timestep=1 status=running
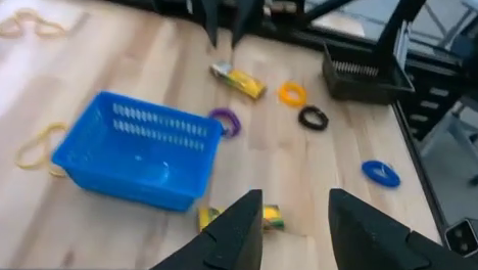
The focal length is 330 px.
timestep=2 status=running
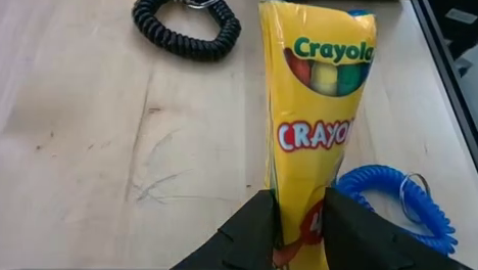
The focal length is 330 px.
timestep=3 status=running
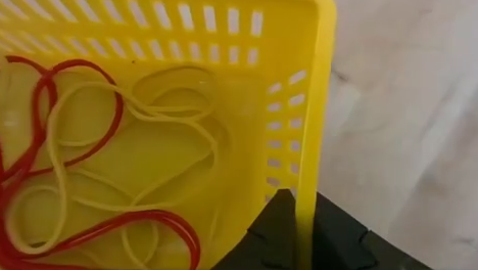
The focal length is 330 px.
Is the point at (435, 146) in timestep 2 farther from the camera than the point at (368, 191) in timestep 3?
Yes
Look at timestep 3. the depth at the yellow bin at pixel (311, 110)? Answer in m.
Around 0.084 meters
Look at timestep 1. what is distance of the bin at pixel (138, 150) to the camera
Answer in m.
Around 0.430 meters
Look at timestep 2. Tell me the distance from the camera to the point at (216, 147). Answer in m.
Around 0.141 meters
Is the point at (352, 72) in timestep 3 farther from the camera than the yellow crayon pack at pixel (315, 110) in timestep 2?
Yes
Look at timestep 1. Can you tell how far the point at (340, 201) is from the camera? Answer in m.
Around 0.092 meters
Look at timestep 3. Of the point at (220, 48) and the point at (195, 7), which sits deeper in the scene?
The point at (220, 48)
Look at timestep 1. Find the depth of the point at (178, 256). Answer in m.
Around 0.064 meters
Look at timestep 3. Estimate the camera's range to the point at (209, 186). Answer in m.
Around 0.141 meters
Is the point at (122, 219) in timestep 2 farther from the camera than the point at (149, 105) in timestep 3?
No
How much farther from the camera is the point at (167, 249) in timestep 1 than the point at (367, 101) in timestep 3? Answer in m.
0.202 meters
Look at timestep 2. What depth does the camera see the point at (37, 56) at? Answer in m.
Around 0.140 meters
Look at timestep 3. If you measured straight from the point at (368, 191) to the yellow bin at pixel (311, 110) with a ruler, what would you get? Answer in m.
Around 0.085 meters
